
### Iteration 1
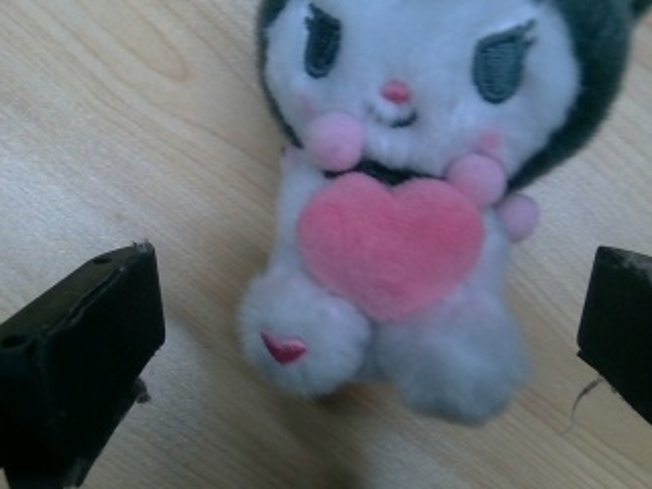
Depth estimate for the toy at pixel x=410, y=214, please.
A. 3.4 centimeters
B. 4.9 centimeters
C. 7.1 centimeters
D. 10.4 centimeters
C


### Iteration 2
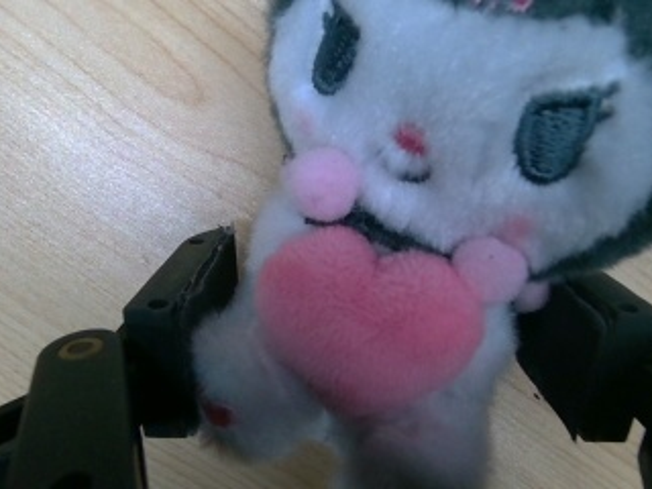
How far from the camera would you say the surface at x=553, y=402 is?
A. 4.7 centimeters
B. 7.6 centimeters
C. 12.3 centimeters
B

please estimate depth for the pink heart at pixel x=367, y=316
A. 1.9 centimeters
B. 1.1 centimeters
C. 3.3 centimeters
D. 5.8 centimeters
D

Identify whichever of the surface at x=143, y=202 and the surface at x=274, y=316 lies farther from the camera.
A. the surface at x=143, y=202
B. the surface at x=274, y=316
A

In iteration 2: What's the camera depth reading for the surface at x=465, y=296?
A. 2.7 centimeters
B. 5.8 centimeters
B

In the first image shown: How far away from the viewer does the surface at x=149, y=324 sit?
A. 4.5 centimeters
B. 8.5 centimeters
B

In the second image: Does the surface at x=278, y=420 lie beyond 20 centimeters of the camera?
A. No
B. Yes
A

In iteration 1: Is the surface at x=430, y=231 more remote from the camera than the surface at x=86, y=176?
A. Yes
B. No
B

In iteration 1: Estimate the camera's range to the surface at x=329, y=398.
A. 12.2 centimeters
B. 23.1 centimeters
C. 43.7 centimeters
A

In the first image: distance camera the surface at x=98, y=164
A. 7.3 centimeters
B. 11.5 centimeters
B

